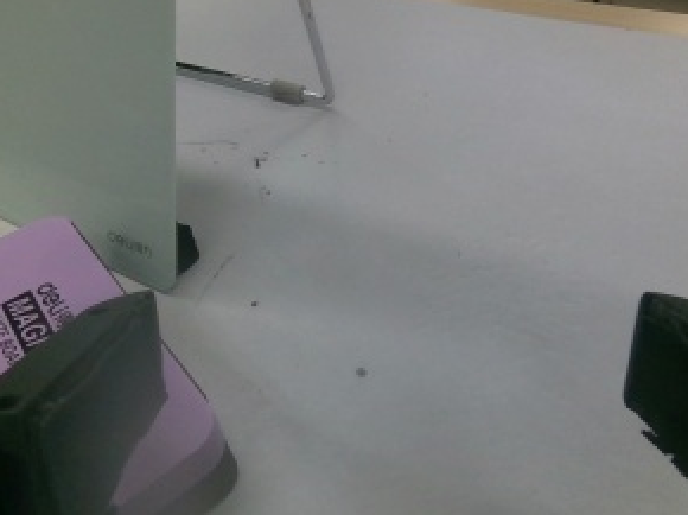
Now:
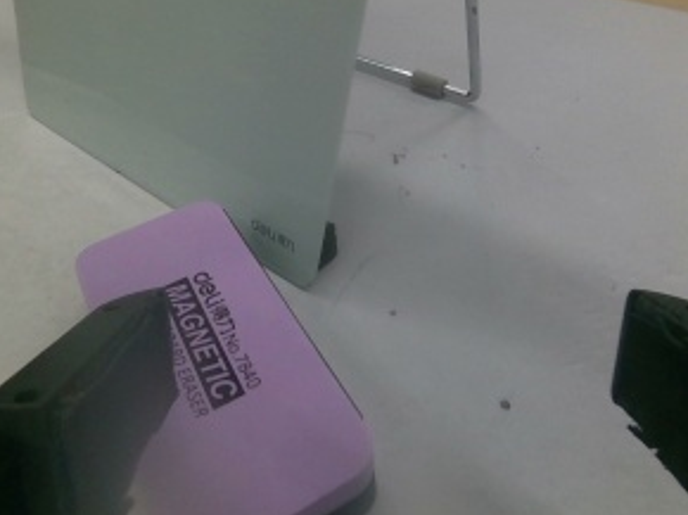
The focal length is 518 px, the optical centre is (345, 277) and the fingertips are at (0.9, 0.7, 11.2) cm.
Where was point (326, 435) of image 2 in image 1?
[168, 419]
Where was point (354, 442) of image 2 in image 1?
[195, 421]
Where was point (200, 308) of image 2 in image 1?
[43, 317]
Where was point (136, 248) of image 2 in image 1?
out of view
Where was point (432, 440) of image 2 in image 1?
[292, 415]
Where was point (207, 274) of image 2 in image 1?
[51, 284]
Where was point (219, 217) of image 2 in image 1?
[67, 230]
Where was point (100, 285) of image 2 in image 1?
out of view
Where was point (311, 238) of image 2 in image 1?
[166, 242]
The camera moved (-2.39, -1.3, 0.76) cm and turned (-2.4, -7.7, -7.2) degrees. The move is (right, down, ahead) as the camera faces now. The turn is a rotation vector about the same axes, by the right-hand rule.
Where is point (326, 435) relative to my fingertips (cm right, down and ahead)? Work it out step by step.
Match in image 1: (168, 419)
Lens distortion: small
Corrected for the turn = (168, 419) rotated by (2.4, 7.7, 7.2) degrees = (230, 373)
Parallax in x = 230 - 326 = -96 px
Pixels from centre = 230 - 345 = -115 px
Depth = (focal length * move right - pixels from centre * move ahead) / parallax = (518 * (-2.39) - (-115) * 0.76) / (-96) = (-1238.02 - (-87.4)) / (-96) = -1150.62 / (-96) = 12.0 cm
Right of the camera = (x - centre x) * depth / focal length = (326 - 345) * 12.0 / 518 = -0.4 cm
Down from the camera = (y - centre y) * depth / focal length = (435 - 277) * 12.0 / 518 = 3.7 cm
Offset = (right, down, depth) - fingertips = (-0.4, 3.7, 12.0) - (0.9, 0.7, 11.2) = (-1.3, 3.0, 0.8) cm
Between the fingers? no
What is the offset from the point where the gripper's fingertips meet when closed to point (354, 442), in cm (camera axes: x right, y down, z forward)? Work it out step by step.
Match in image 1: (195, 421)
Lens distortion: small
Corrected for the turn = (195, 421) rotated by (2.4, 7.7, 7.2) degrees = (254, 379)
Parallax in x = 254 - 354 = -100 px
Pixels from centre = 254 - 345 = -91 px
Depth = (focal length * move right - pixels from centre * move ahead) / parallax = (518 * (-2.39) - (-91) * 0.76) / (-100) = (-1238.02 - (-69.16)) / (-100) = -1168.86 / (-100) = 11.7 cm
Right of the camera = (x - centre x) * depth / focal length = (354 - 345) * 11.7 / 518 = 0.2 cm
Down from the camera = (y - centre y) * depth / focal length = (442 - 277) * 11.7 / 518 = 3.7 cm
Offset = (right, down, depth) - fingertips = (0.2, 3.7, 11.7) - (0.9, 0.7, 11.2) = (-0.7, 3.0, 0.5) cm
Between the fingers? no
